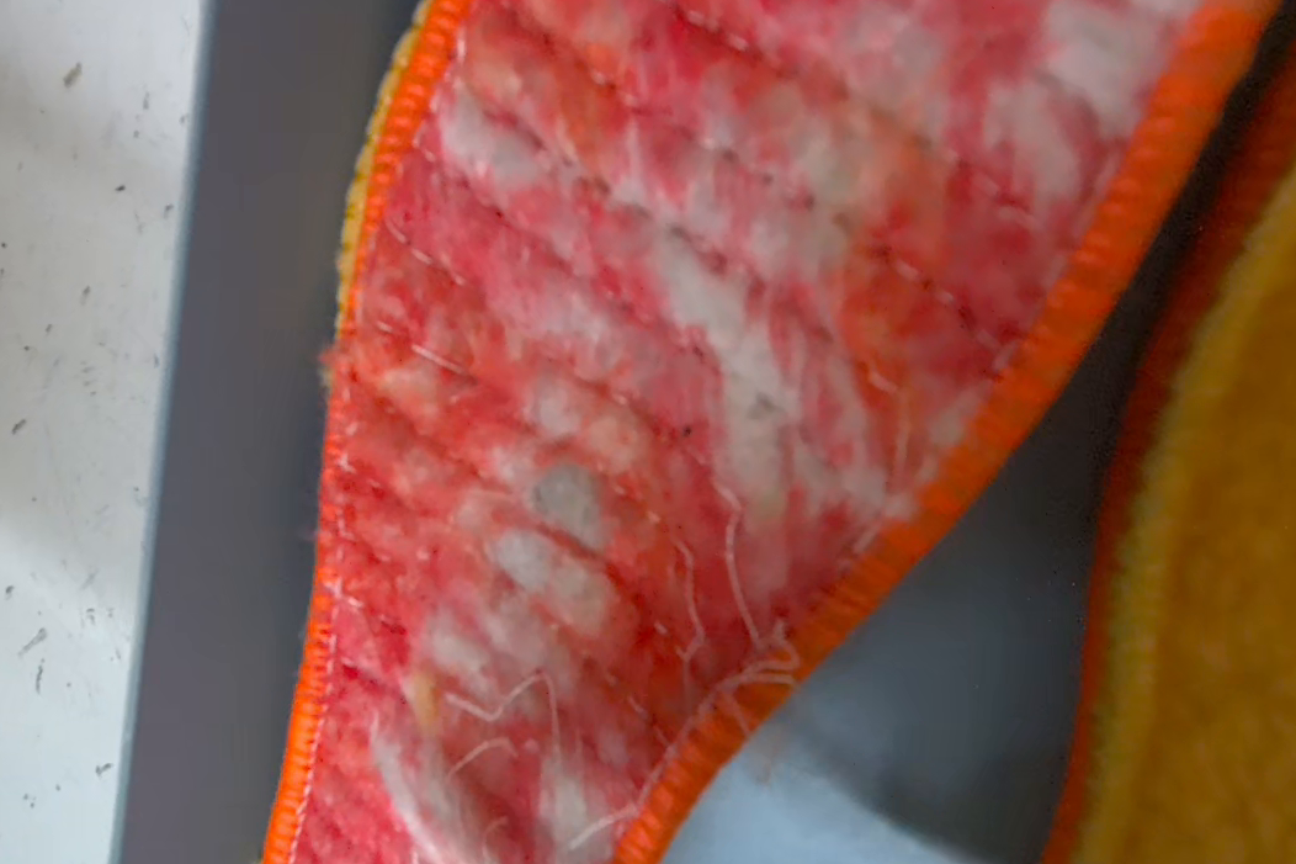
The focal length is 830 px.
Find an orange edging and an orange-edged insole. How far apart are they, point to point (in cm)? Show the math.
Orange edging: at (1253, 159), depth ≈ 7.9 cm
Orange-edged insole: at (826, 51), depth ≈ 8.2 cm
Difference in the image plane ≈ 4.1 cm
Depth difference = 8.2 - 7.9 = 0.3 cm
Total distance = √(difference in the image plane² + depth difference²) = √(4.1² + 0.3²) = 4.1 cm
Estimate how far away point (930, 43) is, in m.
0.078
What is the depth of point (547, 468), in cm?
10.5
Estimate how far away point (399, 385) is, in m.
0.110
